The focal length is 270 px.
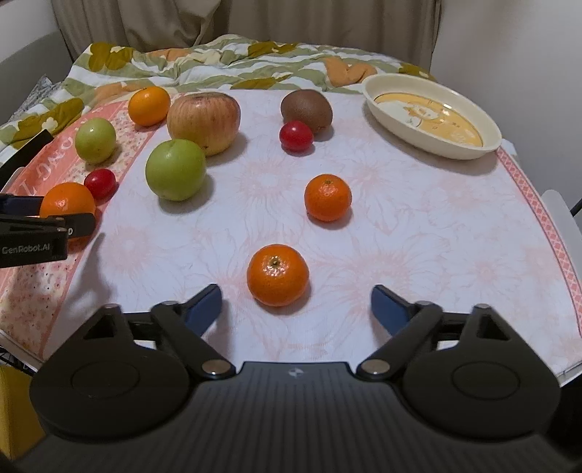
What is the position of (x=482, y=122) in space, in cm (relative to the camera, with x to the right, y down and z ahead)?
(27.4, -15.1, 30.5)

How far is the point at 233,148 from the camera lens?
267 mm

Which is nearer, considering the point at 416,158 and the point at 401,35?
the point at 416,158

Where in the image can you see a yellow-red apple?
[204,122]

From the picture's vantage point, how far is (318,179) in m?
0.200

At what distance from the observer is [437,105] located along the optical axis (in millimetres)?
352

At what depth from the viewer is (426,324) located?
0.249ft

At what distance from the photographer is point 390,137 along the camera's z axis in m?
0.291

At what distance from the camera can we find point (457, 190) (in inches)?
9.51

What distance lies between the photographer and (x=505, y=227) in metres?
0.213

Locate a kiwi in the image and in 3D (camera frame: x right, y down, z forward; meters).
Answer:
(306,109), at (0.013, -0.120, 0.263)

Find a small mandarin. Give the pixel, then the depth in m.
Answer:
[278, 275], 0.150 m

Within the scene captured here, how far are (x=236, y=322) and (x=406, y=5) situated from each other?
5.244 feet

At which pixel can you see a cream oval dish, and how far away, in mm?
(433, 116), 327 mm

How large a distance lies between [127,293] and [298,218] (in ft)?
0.467

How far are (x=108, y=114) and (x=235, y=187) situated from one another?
30.2 cm

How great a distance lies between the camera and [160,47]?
1.092m

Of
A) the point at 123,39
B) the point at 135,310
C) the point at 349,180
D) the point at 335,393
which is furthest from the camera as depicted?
the point at 123,39

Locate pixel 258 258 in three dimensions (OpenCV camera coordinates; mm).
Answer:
(-21, 19, 157)

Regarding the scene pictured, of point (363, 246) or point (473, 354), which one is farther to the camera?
point (363, 246)

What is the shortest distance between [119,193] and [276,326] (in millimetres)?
197
